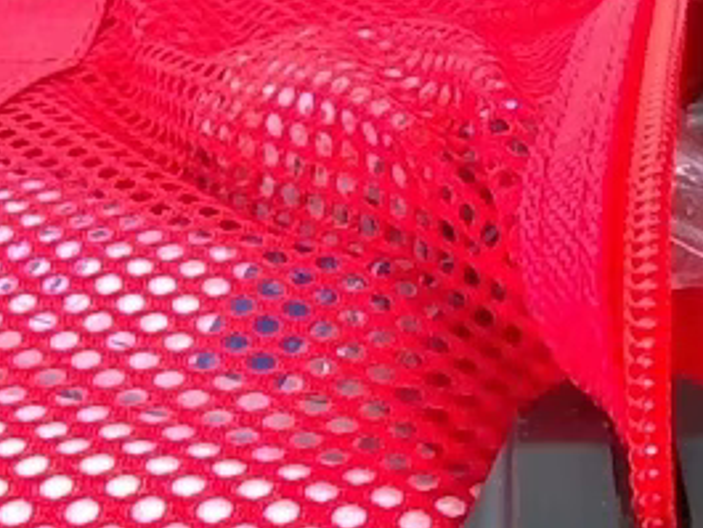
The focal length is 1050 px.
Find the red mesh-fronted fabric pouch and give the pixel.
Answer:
[197,277]

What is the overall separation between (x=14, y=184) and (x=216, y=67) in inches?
1.17

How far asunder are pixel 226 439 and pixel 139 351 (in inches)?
0.65

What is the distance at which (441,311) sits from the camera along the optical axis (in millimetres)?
110

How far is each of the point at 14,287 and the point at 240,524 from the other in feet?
0.148

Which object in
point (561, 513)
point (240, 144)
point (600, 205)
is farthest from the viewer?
point (240, 144)

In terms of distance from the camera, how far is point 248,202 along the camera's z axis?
0.419 ft

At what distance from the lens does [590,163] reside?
97mm

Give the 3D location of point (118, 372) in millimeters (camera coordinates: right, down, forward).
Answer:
(-24, 11, 114)

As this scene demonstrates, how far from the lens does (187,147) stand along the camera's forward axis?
139mm

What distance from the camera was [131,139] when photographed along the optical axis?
0.145m

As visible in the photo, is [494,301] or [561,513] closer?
[561,513]

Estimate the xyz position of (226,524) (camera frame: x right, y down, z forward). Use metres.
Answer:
(-0.011, 0.024, 0.098)

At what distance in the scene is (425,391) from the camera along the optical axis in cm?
10.5

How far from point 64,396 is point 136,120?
48 mm

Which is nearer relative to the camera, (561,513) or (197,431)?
(561,513)

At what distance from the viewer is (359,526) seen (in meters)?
0.095

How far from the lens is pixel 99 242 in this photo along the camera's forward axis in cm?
12.8
